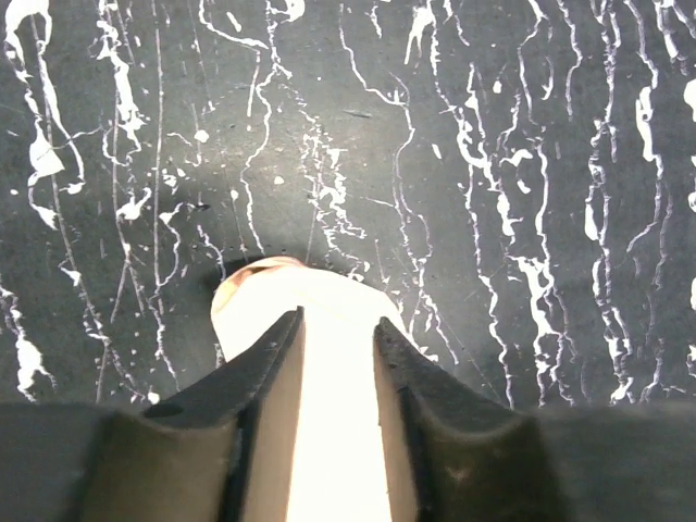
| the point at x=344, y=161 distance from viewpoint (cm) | 28.4 |
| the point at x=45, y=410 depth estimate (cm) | 3.3 |
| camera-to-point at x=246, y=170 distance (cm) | 26.9 |
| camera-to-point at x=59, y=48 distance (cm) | 23.6 |
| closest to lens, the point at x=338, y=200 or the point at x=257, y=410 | point at x=257, y=410 |
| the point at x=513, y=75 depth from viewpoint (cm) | 30.8 |
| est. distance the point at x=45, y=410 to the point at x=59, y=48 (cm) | 26.6 |
